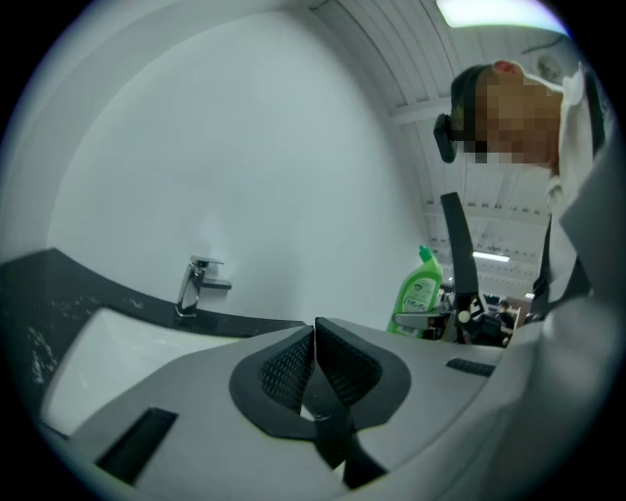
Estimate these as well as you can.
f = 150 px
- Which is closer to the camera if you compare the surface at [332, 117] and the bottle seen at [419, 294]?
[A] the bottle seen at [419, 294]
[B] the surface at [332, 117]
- [A] the bottle seen at [419, 294]
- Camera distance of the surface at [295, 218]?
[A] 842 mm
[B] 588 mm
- [B] 588 mm
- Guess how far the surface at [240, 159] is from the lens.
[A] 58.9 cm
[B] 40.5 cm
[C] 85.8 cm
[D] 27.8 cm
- [B] 40.5 cm
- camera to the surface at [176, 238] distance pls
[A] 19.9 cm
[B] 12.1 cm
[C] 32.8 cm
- [C] 32.8 cm
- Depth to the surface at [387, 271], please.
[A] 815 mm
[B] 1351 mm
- [B] 1351 mm
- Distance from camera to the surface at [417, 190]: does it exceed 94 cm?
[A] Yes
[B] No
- [A] Yes
